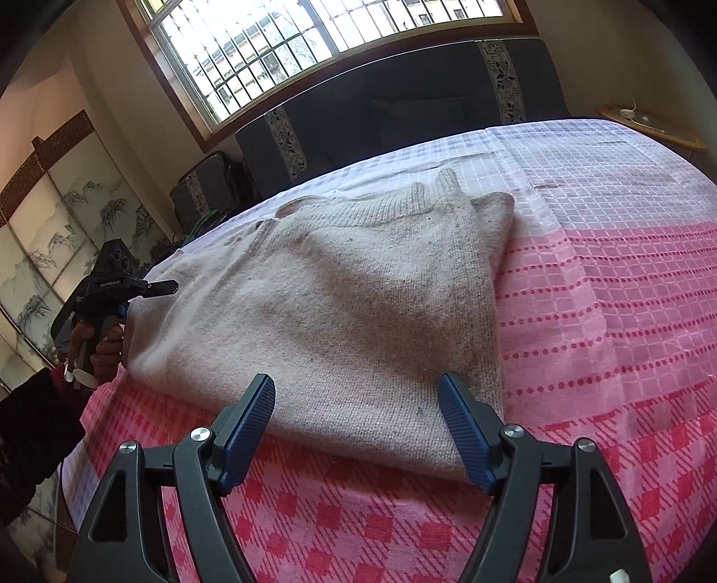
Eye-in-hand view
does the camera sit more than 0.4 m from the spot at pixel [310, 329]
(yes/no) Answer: no
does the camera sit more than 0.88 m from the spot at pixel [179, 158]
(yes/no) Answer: yes
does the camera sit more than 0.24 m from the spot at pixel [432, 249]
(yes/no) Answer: no
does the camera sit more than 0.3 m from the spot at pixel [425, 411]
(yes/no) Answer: no
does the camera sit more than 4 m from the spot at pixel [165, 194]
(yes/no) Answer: no
